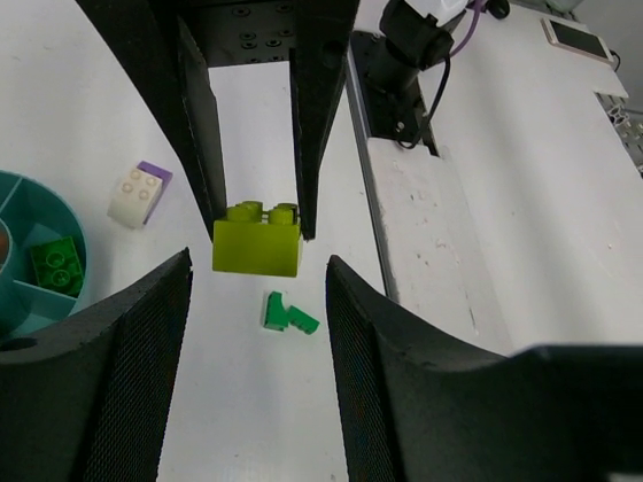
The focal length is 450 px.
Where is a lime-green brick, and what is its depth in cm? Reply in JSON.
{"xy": [256, 241], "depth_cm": 16.2}
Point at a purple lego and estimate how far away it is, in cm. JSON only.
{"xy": [146, 166], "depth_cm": 44.5}
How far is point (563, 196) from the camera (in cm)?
65.0
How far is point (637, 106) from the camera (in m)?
0.871
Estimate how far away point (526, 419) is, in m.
0.038
